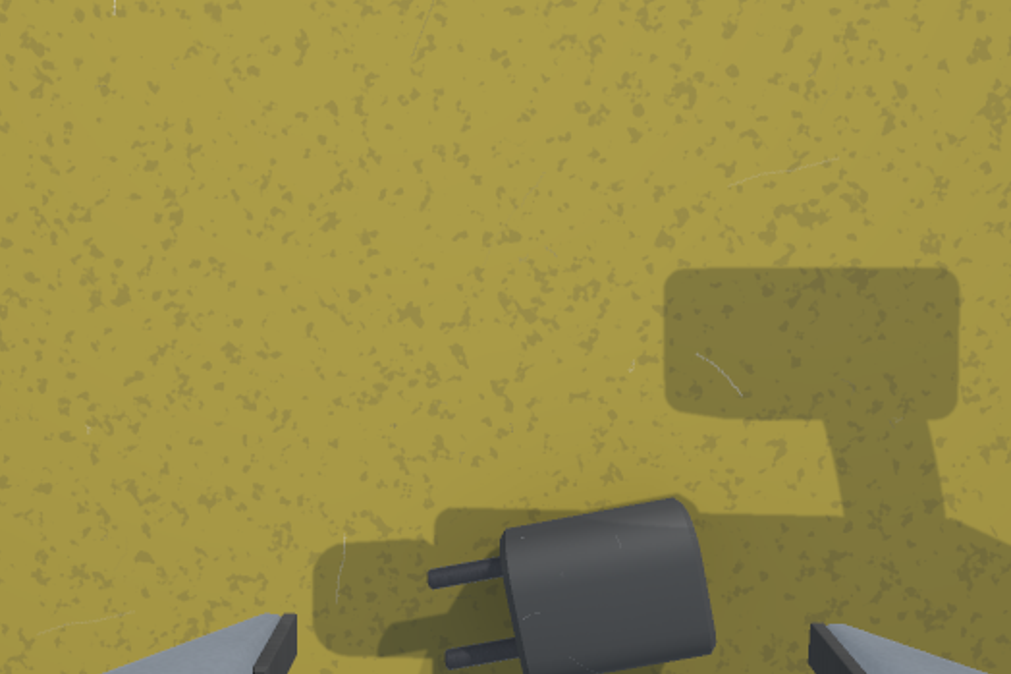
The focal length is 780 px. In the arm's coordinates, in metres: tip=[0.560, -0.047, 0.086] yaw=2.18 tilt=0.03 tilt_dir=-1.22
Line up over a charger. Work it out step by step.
Charger: pixel (595, 593)
Spot straight below the gripper: (540, 504)
Offset right in the image: about 0.011 m
Offset up in the image: about -0.011 m
Image right, in the arm's axes = (cos(yaw), sin(yaw)) = (cos(2.18), sin(2.18)) = (-0.572, 0.820)
Image up, in the arm's axes = (-sin(yaw), cos(yaw)) = (-0.820, -0.572)
Move = offset right * image right + offset up * image up = 0.011 * (-0.572, 0.820) + (-0.011) * (-0.820, -0.572) = (0.003, 0.015) m
Target = tip + move = (0.560, -0.047) + (0.003, 0.015) = (0.563, -0.032) m
Length of the move = sqrt(0.003^2 + 0.015^2) = 0.015 m
Lined up already (within 0.02 m)? 0.015 < 0.02, so yes
